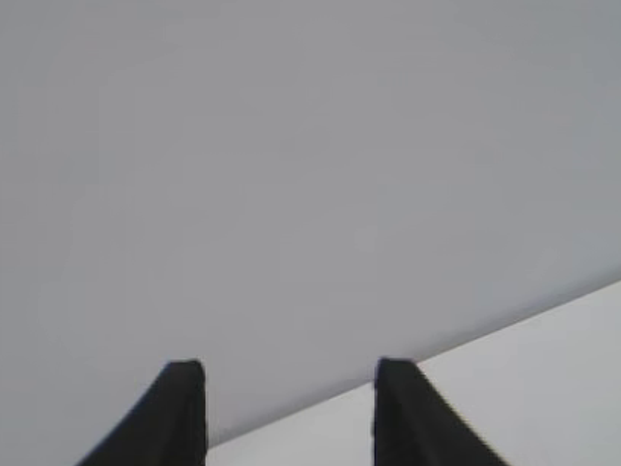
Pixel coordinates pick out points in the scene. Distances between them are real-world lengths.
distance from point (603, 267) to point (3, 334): 41.2 cm
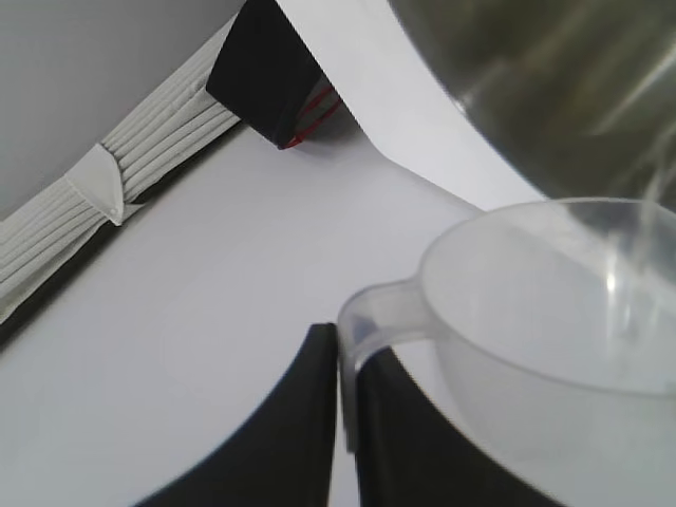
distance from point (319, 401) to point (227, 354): 35.3 cm
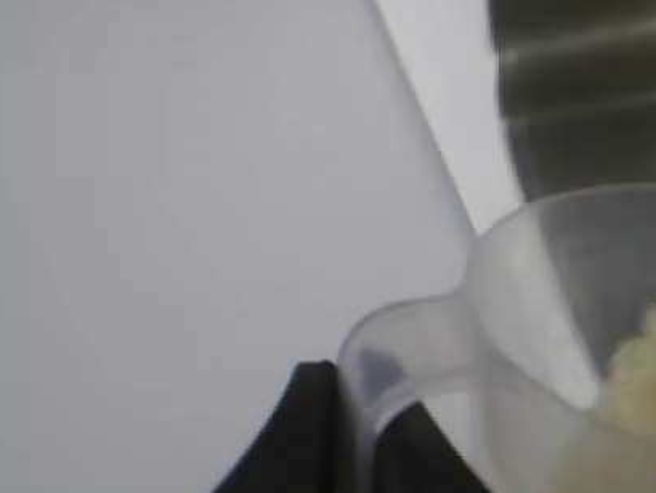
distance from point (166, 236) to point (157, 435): 10.9 cm
